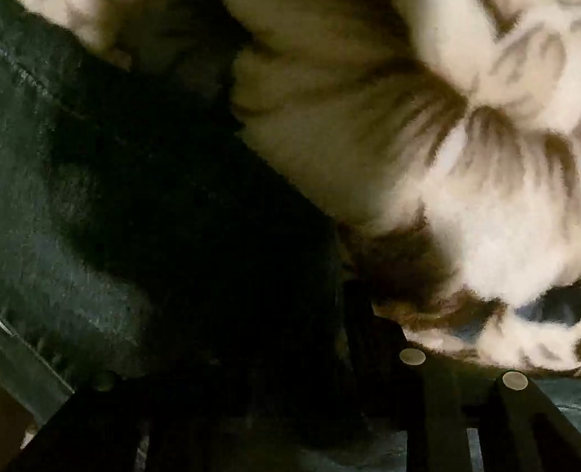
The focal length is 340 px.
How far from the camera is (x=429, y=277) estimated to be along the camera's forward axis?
105 mm

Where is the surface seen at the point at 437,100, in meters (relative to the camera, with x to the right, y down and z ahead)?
(0.038, -0.035, 0.078)

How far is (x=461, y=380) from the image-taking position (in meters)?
0.08

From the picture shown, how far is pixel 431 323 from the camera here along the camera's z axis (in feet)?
0.38

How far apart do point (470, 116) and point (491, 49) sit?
0.80 inches

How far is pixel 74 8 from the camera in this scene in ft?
0.24

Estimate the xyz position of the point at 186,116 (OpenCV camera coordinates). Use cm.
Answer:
(-3.1, -3.4, 9.3)

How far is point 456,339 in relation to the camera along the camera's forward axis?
0.388ft

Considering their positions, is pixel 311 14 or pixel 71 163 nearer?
pixel 311 14

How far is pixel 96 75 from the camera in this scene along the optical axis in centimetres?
8.7

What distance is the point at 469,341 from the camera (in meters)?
0.12

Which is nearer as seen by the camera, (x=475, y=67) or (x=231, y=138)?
(x=475, y=67)

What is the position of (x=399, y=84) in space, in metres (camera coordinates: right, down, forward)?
(0.027, -0.038, 0.077)

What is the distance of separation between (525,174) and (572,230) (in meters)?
0.03

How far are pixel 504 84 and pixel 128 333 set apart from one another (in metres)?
0.15

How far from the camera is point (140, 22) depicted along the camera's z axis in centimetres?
7.8

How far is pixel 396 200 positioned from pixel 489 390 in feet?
0.20

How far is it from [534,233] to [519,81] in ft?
0.16

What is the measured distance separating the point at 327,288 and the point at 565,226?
3.33 inches

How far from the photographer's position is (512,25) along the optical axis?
66mm

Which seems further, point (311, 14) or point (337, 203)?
point (337, 203)
